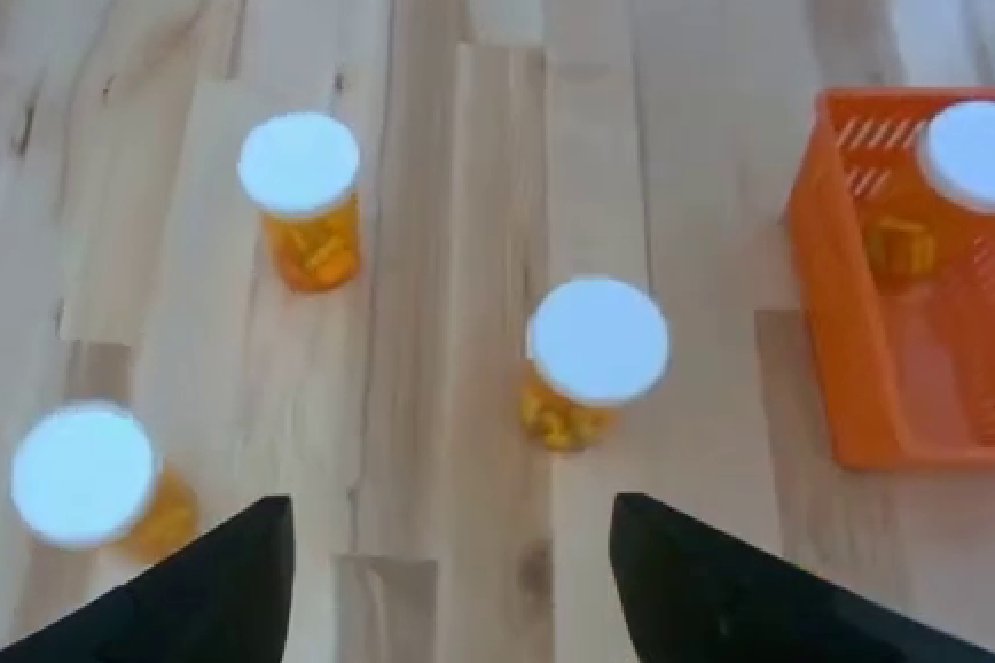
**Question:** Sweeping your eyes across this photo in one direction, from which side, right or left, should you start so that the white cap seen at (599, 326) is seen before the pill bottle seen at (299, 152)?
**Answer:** right

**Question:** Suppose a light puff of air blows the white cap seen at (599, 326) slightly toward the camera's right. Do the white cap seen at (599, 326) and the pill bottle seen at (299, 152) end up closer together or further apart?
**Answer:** further apart

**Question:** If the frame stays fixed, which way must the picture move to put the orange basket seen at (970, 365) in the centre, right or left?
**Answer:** left

